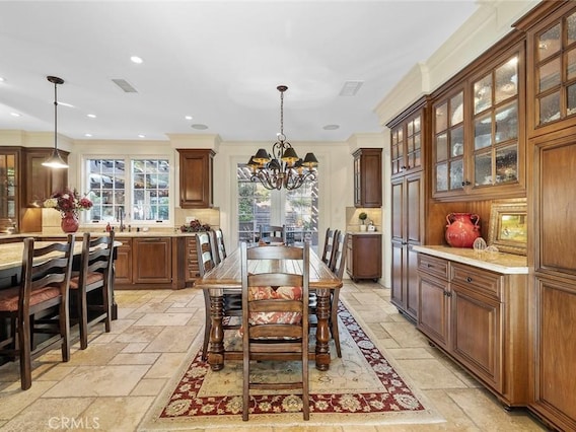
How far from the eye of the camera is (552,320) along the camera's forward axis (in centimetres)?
169

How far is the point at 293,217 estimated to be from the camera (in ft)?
20.1

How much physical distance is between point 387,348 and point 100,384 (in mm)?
2488

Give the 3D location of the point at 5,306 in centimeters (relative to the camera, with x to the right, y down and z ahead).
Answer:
(-210, 67, 212)

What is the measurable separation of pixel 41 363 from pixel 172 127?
12.5ft

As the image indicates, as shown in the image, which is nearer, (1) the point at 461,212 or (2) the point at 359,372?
(2) the point at 359,372

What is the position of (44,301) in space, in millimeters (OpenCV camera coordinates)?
(-1992, 699, 2326)

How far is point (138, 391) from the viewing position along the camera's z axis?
2.11m

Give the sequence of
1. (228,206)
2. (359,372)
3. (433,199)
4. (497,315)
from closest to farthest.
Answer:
(497,315) < (359,372) < (433,199) < (228,206)

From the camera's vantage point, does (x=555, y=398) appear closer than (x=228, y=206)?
Yes

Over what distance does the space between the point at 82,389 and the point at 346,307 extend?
3.04 metres

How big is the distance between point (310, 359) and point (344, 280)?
370cm

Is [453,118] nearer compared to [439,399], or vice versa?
[439,399]

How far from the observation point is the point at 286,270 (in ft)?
8.69

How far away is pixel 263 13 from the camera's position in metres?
2.20

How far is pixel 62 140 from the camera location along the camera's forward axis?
5.51 meters

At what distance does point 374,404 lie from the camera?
78.0 inches

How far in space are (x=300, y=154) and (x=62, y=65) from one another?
13.3 ft

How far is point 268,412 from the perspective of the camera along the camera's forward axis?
6.17 ft

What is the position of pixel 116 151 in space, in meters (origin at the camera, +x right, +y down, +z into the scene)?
(-3.57, -1.34, 5.94)

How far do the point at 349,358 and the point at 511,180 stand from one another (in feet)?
6.36

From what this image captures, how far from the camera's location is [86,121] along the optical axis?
4.71m

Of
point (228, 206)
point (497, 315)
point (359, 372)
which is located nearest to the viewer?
point (497, 315)
